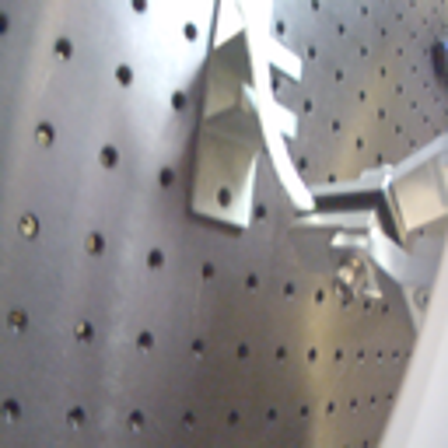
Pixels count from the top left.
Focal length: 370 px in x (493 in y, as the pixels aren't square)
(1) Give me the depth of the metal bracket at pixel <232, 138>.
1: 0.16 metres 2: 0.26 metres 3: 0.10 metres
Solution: 1
